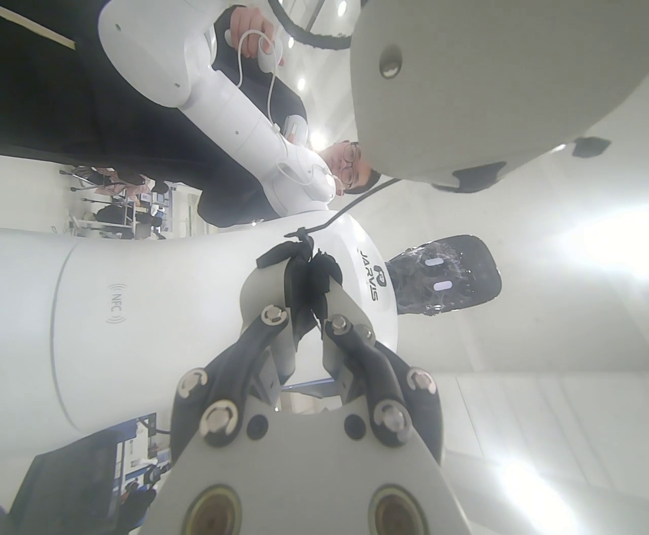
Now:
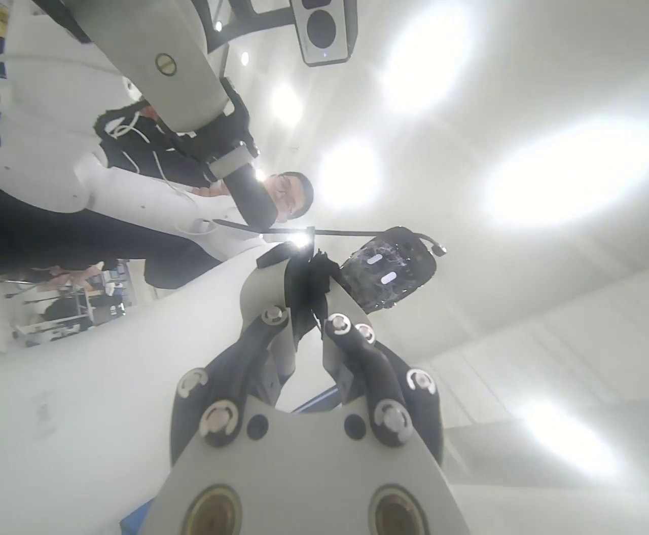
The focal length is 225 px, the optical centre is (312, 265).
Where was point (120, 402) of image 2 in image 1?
[180, 315]
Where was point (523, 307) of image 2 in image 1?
[544, 361]
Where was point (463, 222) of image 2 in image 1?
[515, 253]
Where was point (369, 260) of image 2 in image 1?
[427, 261]
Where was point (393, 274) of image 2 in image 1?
[449, 284]
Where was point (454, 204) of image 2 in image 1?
[513, 232]
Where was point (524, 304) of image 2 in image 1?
[546, 358]
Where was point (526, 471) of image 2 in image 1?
[479, 509]
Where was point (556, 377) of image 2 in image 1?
[550, 440]
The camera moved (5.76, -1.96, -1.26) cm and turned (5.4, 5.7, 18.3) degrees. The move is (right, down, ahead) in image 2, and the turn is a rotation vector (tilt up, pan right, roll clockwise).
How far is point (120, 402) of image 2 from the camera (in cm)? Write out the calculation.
In image 1: (180, 315)
Lens distortion: small
Without the rotation = (180, 315) rotated by (-5.4, -5.7, -18.3) degrees = (172, 389)
Parallax in x = 172 − 120 = 52 px
Pixels from centre = 172 − 312 = -140 px
Depth = (focal length × move right − pixels from centre × move ahead) / parallax = (225 × 5.76 − (-140) × (-1.26)) / 52 = (1296 − 176.4) / 52 = 1119.6 / 52 = 21.5 cm
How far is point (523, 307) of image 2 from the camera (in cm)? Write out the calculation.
In image 1: (544, 361)
Lens distortion: small
Without the rotation = (544, 361) rotated by (-5.4, -5.7, -18.3) degrees = (527, 306)
Parallax in x = 527 − 523 = 4 px, too small to triangulate
Estimated depth ≈ 376.2 cm
